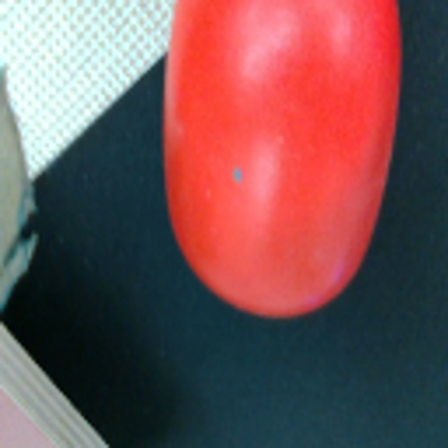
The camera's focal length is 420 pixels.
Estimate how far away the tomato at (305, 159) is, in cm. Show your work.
Actual size ≈ 4.7 cm
Endpoints: (166, 159), (386, 159)
Size in the image = 386 − 166 = 220 px
Distance from the camera = focal length × actual size ÷ size in the image = 420 × 4.7 ÷ 220 = 9.0 cm
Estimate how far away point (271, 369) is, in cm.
16.2
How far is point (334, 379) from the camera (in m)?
0.165
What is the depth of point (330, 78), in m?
0.079
